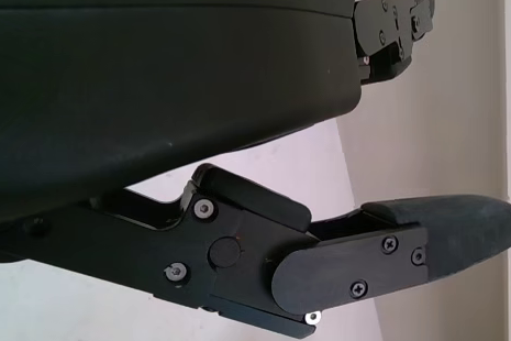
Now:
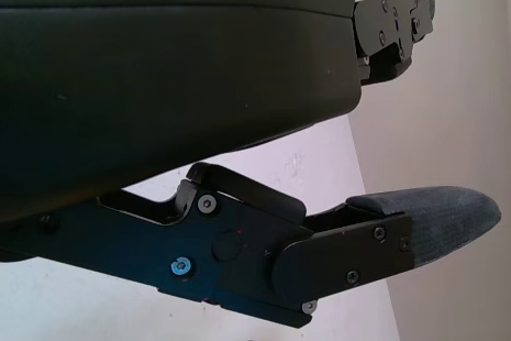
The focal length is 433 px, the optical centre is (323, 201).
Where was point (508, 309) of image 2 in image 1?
[480, 282]
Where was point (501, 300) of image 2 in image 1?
[475, 274]
